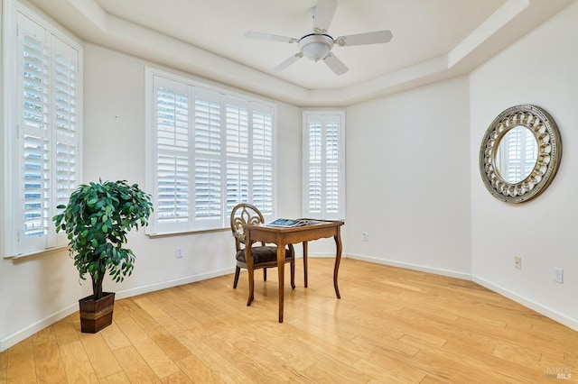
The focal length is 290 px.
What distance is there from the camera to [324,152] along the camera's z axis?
4.81 metres

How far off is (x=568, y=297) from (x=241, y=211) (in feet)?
11.0

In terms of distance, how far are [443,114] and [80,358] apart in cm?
444

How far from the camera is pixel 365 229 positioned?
4.59 m

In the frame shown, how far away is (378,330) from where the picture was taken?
2238 millimetres

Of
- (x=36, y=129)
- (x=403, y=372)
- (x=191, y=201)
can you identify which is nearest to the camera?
(x=403, y=372)

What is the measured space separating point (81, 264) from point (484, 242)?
4.00 m

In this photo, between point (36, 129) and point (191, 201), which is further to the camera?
point (191, 201)

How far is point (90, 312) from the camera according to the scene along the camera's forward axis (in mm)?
2199

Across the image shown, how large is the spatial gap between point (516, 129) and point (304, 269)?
8.55ft

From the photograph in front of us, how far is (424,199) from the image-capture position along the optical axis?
3.96 meters

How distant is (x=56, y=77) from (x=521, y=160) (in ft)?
14.2

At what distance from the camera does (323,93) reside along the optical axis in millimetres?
4641

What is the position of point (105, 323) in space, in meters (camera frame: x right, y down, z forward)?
(-1.47, 1.05, 2.29)

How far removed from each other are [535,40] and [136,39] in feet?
12.3

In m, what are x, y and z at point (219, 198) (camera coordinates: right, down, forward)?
(-0.90, 0.09, 3.74)

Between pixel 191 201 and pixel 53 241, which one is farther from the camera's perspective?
pixel 191 201

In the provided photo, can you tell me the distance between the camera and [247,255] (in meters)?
2.65

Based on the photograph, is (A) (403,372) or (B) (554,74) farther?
(B) (554,74)

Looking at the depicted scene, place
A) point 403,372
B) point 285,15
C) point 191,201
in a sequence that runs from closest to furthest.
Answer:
point 403,372
point 285,15
point 191,201

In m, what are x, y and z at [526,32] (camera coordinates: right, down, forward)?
(2.21, -1.49, 2.67)

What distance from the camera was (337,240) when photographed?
2900mm

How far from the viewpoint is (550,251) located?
98.1 inches
